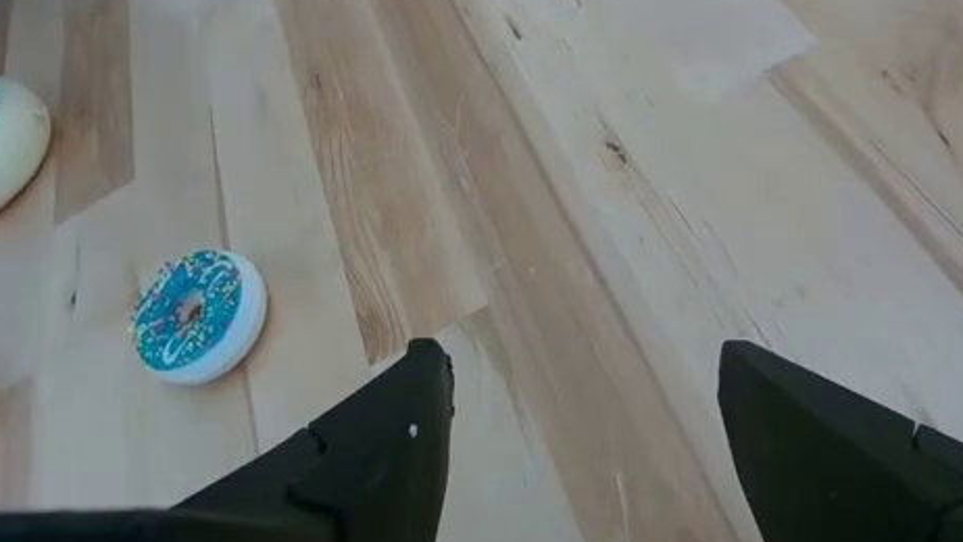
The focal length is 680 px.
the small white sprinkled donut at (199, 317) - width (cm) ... 4.7
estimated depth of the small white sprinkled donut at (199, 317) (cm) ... 22.8
